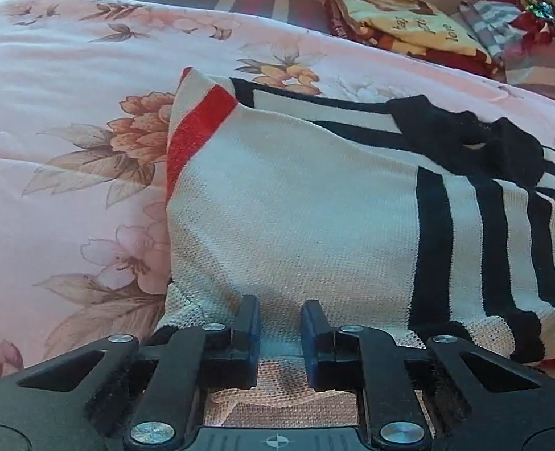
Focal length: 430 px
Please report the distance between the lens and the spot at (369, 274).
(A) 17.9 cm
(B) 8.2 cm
(A) 17.9 cm
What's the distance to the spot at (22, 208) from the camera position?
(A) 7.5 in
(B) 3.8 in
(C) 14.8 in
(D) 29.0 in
(A) 7.5 in
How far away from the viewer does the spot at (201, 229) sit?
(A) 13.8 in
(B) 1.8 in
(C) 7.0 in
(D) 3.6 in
(C) 7.0 in
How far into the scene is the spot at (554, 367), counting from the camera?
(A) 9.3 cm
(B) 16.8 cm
(B) 16.8 cm
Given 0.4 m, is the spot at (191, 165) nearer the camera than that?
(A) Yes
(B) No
(A) Yes
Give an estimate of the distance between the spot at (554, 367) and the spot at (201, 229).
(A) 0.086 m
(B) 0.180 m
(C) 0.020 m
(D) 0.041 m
(B) 0.180 m
